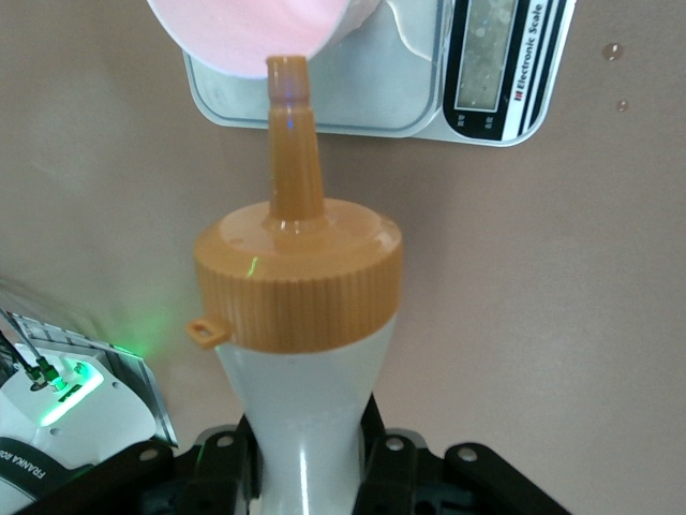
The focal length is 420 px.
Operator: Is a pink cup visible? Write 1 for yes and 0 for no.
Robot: 1
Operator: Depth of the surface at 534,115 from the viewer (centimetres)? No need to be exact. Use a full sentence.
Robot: The surface at 534,115 has a depth from the camera of 21 centimetres.
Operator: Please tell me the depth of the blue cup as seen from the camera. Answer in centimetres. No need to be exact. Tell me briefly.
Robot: I don't see any blue cup in this image.
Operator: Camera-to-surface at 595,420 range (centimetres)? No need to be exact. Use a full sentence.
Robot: The surface at 595,420 lies at roughly 32 centimetres from the camera.
